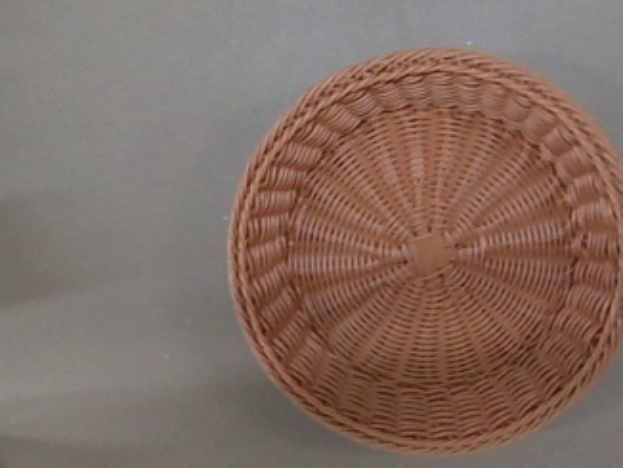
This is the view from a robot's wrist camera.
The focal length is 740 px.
Taking depth into account, the spot at (306, 283) and the spot at (128, 123) are 18.5 centimetres apart.
Measured from the camera, the spot at (446, 25) is 54.7 centimetres away.
The Euclidean distance from the spot at (587, 21) to the spot at (581, 331) measures 22.8 centimetres.
Looking through the camera, the spot at (587, 21) is about 53.2 centimetres away.
In the real scene, the spot at (117, 161) and the spot at (446, 25) are separated by 27.3 centimetres, point to point.
The spot at (203, 253) is at a depth of 59.9 centimetres.
